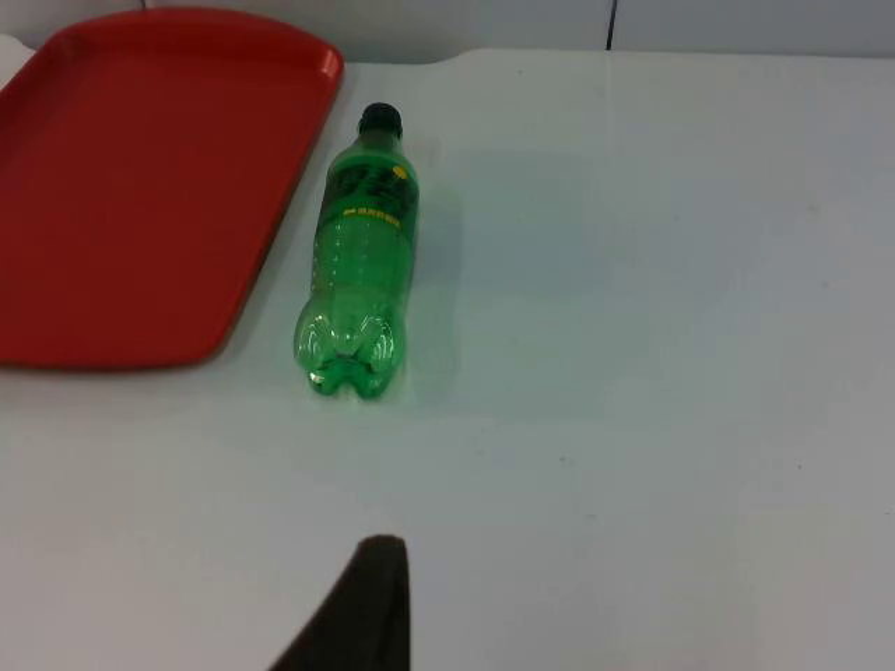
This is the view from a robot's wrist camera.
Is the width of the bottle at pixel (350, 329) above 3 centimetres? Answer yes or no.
Yes

